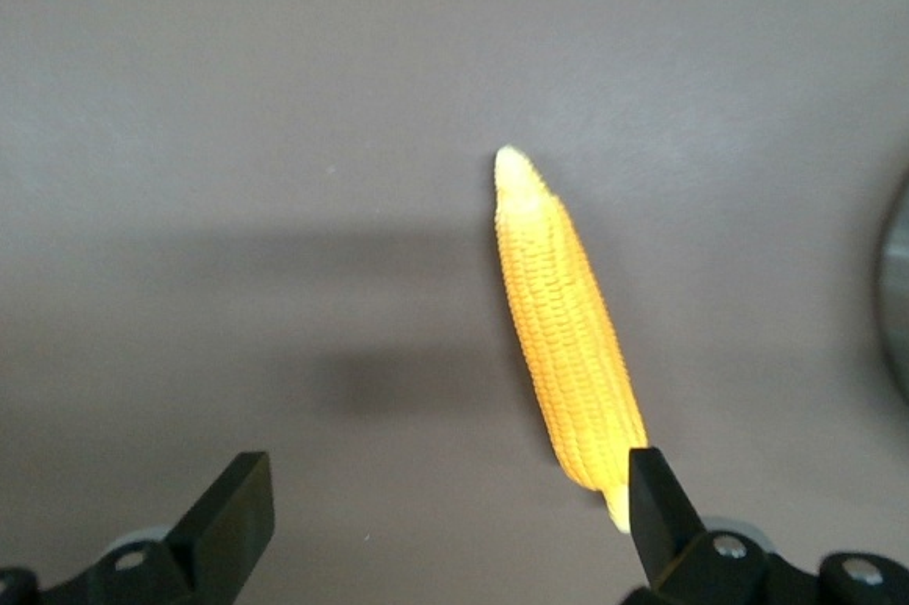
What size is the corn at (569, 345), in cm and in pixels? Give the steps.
Physical size ≈ 20.8 cm
Edges: (508, 148), (627, 530)
Size in the image = √((627 − 508)² + (530 − 148)²) = 400 px
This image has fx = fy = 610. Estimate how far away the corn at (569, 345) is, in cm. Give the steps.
Distance from the camera = focal length × physical size ÷ size in the image = 610 × 20.8 ÷ 400 = 31.7 cm
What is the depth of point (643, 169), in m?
0.325
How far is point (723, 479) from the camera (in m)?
0.337
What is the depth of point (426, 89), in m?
0.324
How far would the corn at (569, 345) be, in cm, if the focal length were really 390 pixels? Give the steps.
Distance from the camera = focal length × physical size ÷ size in the image = 390 × 20.8 ÷ 400 = 20.3 cm
